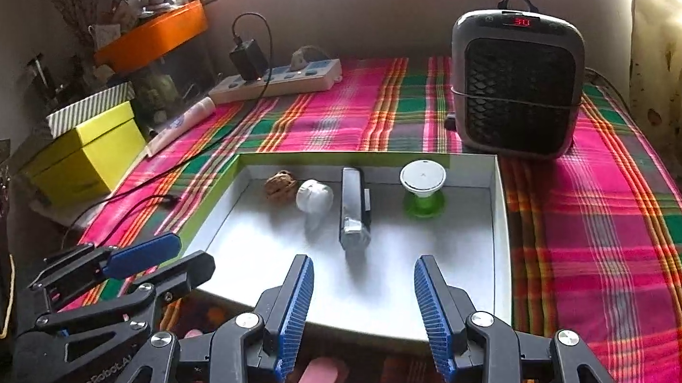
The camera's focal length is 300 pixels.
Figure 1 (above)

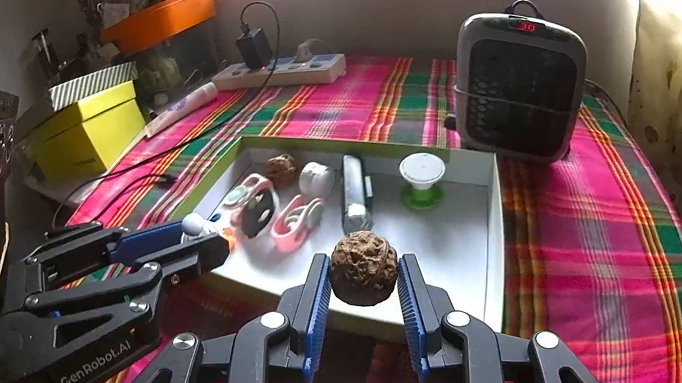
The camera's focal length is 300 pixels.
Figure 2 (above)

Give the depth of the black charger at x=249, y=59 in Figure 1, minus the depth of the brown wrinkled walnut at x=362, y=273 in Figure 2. 33.8 cm
